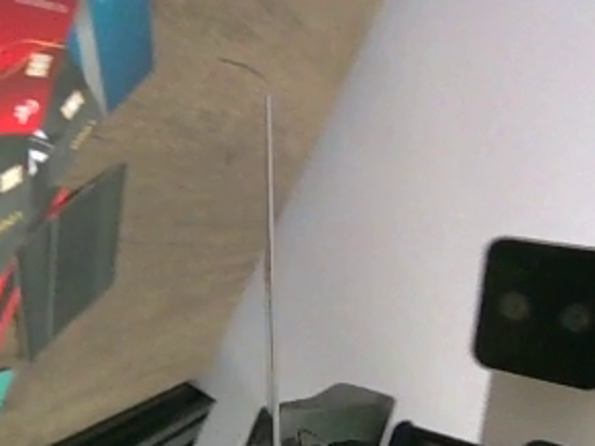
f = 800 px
<question>In this image, which is closer: the point at 145,82 or the point at 473,159?</question>
<answer>point at 145,82</answer>
<question>How far away from the viewer does the point at 441,182 sit? (in cm)</question>
<answer>69.8</answer>
<question>From the camera's point of view, how much farther is the point at 143,335 than the point at 70,223? (in cm)</question>
<answer>15.4</answer>
